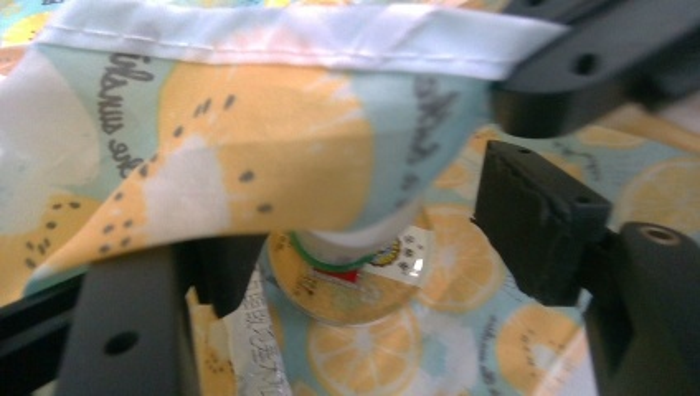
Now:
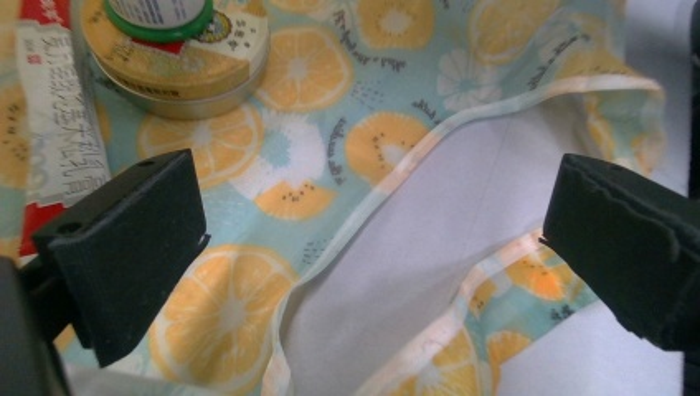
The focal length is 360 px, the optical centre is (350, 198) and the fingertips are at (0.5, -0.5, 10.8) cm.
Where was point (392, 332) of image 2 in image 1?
out of view
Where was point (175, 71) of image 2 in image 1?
[354, 304]
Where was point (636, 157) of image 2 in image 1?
out of view
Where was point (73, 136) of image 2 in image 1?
[269, 375]
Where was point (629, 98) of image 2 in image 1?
out of view
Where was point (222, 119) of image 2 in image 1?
[380, 322]
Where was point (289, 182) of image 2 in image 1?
[446, 394]
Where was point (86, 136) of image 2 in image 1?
[279, 373]
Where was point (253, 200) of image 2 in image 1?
out of view
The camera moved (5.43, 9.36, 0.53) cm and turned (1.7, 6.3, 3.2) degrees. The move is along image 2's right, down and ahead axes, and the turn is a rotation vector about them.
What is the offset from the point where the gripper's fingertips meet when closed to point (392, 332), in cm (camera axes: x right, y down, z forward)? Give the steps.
Same point in image 1: out of view, so can't triangulate
Estimated depth ≈ 13.6 cm
Right of the camera = (x − centre x) × depth ÷ focal length = (392 − 350) × 13.6 ÷ 360 = 1.6 cm
Down from the camera = (y − centre y) × depth ÷ focal length = (332 − 198) × 13.6 ÷ 360 = 5.1 cm
Offset = (right, down, depth) − fingertips = (1.6, 5.1, 13.6) − (0.5, -0.5, 10.8) = (1.1, 5.6, 2.8) cm
Between the fingers? no
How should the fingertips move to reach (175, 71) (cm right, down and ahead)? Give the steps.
Same point in image 1: (354, 304)
Lens distortion: small
Corrected for the turn = (354, 304) rotated by (-1.7, -6.3, -3.2) degrees = (320, 317)
Shift in y = 317 − 71 = 246 px
Pixels from centre = 317 − 198 = 119 px
Depth = (focal length × move down − pixels from centre × move ahead) ÷ shift = (360 × 9.36 − 119 × 0.53) ÷ 246 = (3369.6 − 63.07) ÷ 246 = 3306.53 ÷ 246 = 13.4 cm
Right of the camera = (x − centre x) × depth ÷ focal length = (175 − 350) × 13.4 ÷ 360 = -6.5 cm
Down from the camera = (y − centre y) × depth ÷ focal length = (71 − 198) × 13.4 ÷ 360 = -4.7 cm
Offset = (right, down, depth) − fingertips = (-6.5, -4.7, 13.4) − (0.5, -0.5, 10.8) = (-7.0, -4.2, 2.6) cm
Between the fingers? no
